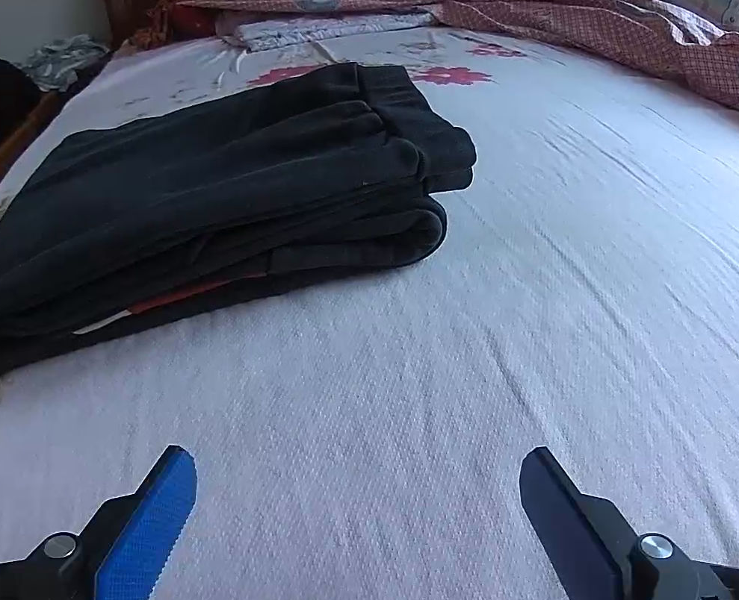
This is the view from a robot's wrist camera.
(1) Need the closer of the point at (489, 533) and the red patterned quilt at (622, 27) to the camera. Return JSON.
Solution: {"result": "point at (489, 533)"}
(2) Give a pixel on the pants, and its distance along the optical axis in inches. Return JSON.
Solution: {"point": [211, 207], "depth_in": 7.5}
(3) For this image, determine the depth of the point at (302, 448). Measure in inches. Return JSON.
Solution: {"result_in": 6.4}
